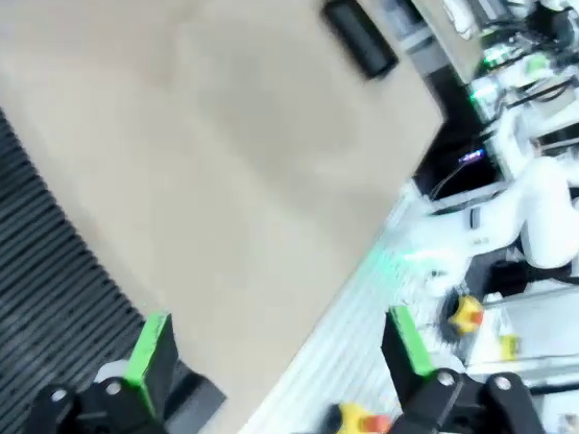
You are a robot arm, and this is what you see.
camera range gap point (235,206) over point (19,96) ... 5.6 inches
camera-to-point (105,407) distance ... 3.4 inches
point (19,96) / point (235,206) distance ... 10.3 inches
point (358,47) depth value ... 25.6 inches
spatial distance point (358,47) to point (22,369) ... 27.3 inches
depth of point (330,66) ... 24.4 inches
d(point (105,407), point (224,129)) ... 15.3 inches
